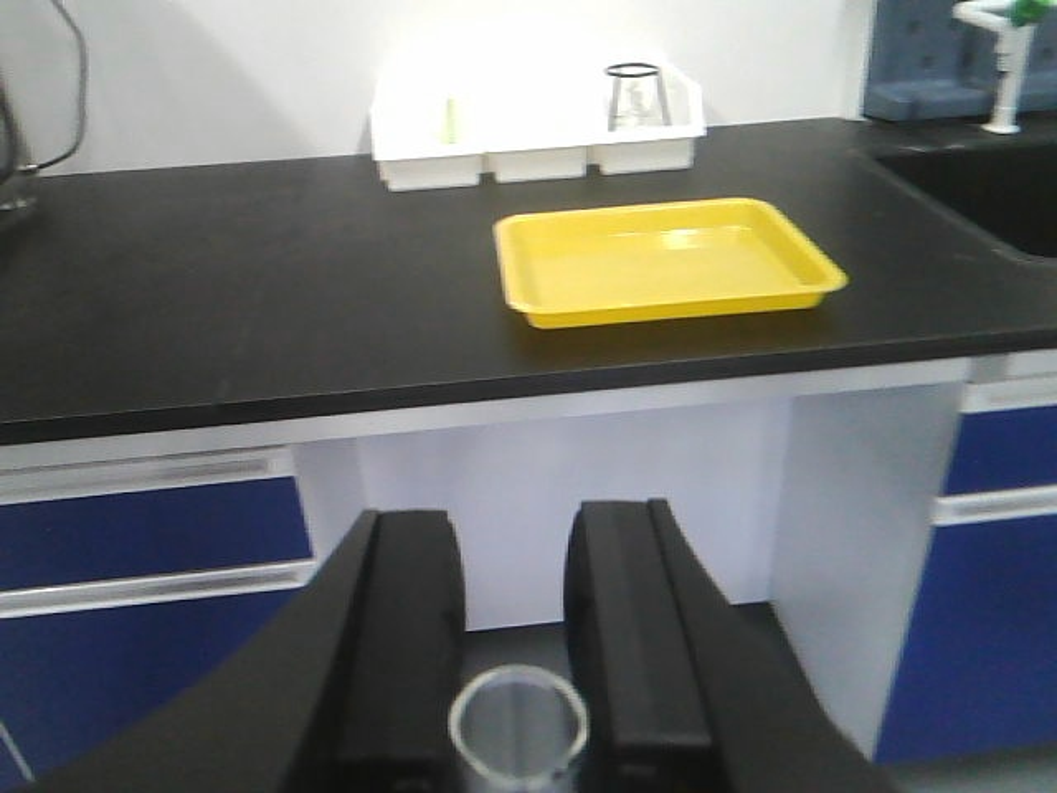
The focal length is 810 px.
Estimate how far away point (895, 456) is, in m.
0.936
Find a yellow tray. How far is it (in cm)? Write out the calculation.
Pixel: (639, 263)
Edges: (500, 274), (816, 249)
Span in pixels = √((816 - 500)² + (274 - 249)²) = 317 px
True span ≈ 32.9 cm
Depth = focal length × true span / span in pixels = 810 × 32.9 / 317 = 84.1 cm
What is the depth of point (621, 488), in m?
1.263
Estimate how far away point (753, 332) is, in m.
0.769
